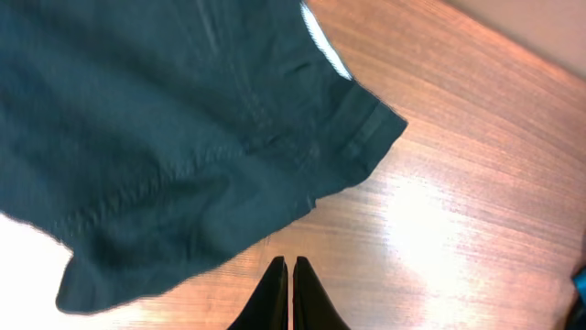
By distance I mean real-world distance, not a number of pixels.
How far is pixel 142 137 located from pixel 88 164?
0.04m

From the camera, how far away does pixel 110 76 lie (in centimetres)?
22.2

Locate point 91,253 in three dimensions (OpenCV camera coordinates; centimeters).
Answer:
(-14.9, 6.4, 21.7)

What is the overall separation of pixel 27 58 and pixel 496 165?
0.48 metres

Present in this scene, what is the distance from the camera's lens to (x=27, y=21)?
20.8 cm

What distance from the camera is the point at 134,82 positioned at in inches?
8.92

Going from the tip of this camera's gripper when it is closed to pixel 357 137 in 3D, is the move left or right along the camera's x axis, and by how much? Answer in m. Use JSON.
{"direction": "right", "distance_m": 0.063}

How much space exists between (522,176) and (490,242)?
0.324 ft

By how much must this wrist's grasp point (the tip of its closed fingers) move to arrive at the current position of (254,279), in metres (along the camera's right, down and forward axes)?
(-0.035, 0.069, 0.174)

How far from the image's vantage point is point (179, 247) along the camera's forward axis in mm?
241

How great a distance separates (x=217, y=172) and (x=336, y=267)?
0.15 m

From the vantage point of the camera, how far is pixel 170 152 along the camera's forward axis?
0.767 ft

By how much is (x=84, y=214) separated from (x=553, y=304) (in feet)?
1.90

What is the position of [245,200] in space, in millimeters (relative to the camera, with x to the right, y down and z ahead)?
(-41, 29, 255)

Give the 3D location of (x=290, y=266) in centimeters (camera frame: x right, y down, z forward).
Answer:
(-0.3, 9.5, 28.1)

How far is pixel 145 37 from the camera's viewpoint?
235mm

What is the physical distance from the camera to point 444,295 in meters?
0.35

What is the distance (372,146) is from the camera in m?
0.29

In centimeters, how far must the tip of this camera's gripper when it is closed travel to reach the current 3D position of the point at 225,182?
16.5

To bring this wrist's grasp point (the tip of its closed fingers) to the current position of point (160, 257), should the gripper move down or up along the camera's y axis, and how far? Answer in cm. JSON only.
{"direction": "down", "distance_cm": 3.9}

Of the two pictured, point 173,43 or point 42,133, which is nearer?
point 42,133

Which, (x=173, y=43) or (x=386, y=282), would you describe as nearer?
(x=173, y=43)

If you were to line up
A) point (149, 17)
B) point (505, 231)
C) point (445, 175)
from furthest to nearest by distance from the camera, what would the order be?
point (505, 231) > point (445, 175) > point (149, 17)

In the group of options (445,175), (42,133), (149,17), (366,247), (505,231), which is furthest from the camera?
(505,231)

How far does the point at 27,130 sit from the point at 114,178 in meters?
0.06

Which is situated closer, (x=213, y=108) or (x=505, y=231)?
(x=213, y=108)

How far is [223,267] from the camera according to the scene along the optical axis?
0.852 ft
